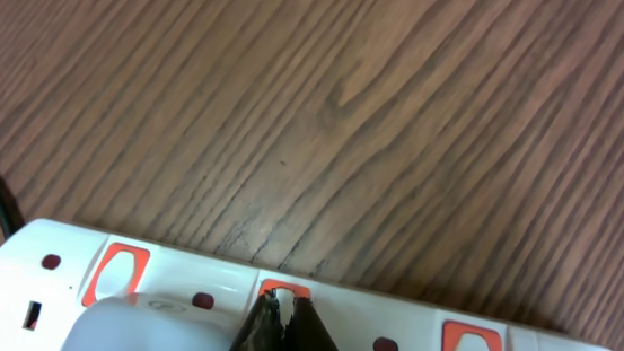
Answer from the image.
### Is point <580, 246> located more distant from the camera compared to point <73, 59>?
No

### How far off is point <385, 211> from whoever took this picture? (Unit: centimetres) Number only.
13.5

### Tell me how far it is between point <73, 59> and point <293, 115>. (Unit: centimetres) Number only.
10.8

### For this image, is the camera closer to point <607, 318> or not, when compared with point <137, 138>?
Yes

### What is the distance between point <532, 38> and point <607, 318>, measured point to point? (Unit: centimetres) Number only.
10.1

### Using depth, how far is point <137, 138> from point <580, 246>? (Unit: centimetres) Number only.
17.0

